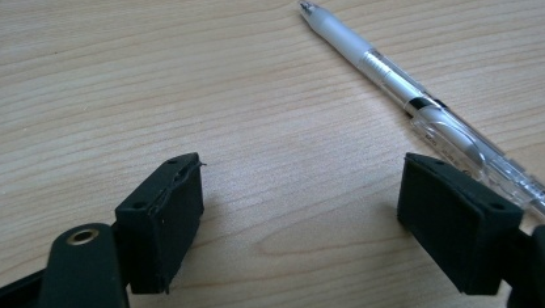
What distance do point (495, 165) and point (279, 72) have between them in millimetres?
98

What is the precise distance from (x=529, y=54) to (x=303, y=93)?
12.0 centimetres

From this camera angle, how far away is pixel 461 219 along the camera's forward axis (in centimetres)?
6.7

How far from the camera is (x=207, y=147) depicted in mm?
119

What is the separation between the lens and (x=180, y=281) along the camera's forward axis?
9.5cm

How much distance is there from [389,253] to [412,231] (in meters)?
0.011

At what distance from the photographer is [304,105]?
13.0 cm

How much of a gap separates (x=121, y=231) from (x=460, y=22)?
191 mm

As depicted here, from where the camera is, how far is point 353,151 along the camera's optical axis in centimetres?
11.8

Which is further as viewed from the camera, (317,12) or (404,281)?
(317,12)

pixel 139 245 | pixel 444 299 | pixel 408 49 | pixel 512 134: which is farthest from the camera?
pixel 408 49

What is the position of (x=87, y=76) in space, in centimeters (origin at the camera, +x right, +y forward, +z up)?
(-9.1, 13.9, 3.8)

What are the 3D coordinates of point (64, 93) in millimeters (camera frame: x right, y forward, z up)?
(-99, 134, 29)

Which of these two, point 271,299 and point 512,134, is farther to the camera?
point 512,134

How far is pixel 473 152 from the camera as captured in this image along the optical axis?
10.8 cm

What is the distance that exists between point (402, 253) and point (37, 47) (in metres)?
0.199

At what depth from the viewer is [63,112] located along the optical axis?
0.423ft

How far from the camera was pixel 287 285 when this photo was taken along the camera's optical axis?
94 mm

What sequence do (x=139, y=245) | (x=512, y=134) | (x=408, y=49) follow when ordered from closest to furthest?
(x=139, y=245)
(x=512, y=134)
(x=408, y=49)

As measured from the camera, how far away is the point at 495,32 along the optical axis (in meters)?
0.154

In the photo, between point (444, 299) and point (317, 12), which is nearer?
point (444, 299)

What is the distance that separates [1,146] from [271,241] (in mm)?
122

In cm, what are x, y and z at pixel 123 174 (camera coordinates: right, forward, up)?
(-5.9, 11.3, -0.8)
